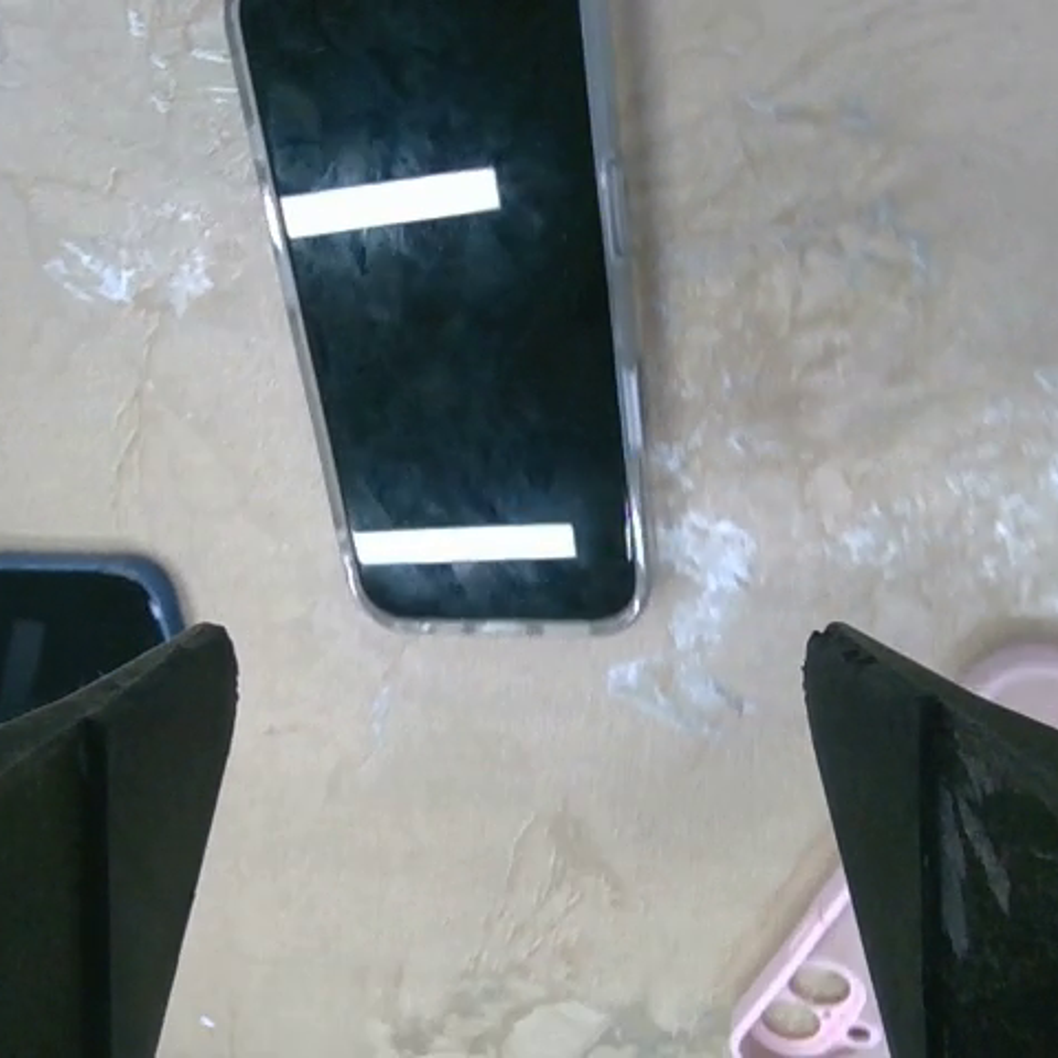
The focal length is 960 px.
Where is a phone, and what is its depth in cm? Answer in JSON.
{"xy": [433, 111], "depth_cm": 19.0}
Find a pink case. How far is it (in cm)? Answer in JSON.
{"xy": [807, 1008], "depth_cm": 26.5}
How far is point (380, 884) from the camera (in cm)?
29.1
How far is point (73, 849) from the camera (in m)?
0.096
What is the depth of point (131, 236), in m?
0.226
